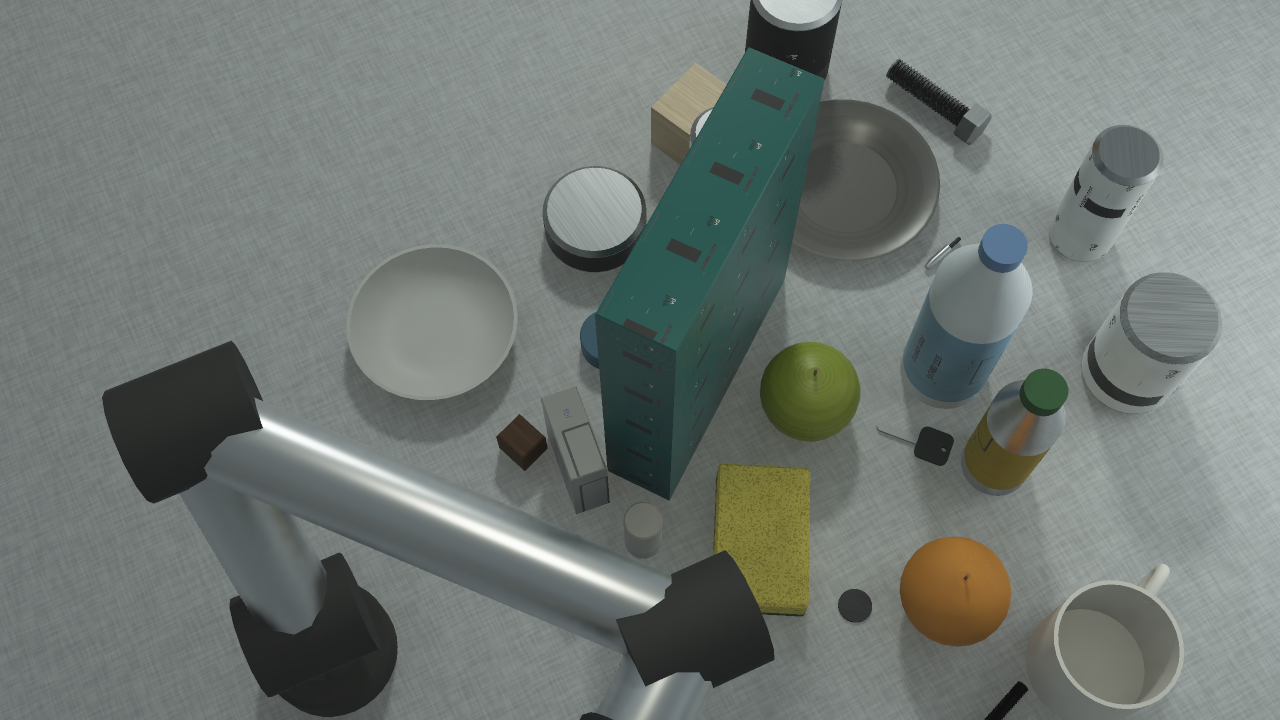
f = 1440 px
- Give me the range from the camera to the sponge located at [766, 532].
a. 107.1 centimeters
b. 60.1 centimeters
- a
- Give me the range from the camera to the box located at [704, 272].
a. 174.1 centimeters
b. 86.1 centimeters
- b
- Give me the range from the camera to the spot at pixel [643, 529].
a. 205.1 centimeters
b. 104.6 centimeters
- b
